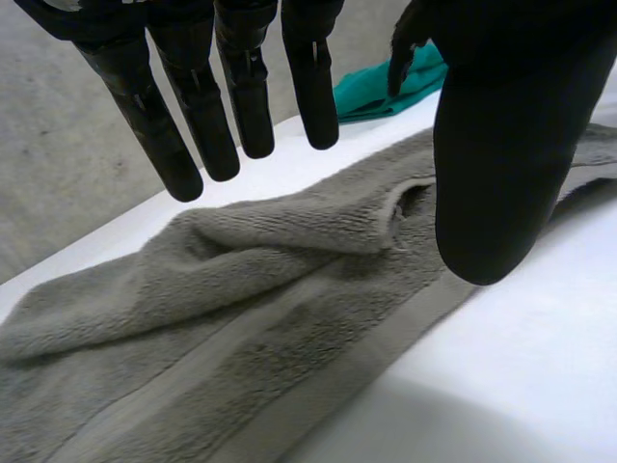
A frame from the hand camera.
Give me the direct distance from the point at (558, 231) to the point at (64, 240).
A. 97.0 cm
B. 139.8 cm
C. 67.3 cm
C.
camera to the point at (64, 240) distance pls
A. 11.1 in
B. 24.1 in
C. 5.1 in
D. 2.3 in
B.
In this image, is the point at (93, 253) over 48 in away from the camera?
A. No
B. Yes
A.
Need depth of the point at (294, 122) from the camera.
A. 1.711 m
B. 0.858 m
B.
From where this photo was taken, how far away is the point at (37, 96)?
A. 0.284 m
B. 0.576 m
B.
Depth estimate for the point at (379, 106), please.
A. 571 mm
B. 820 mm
A.
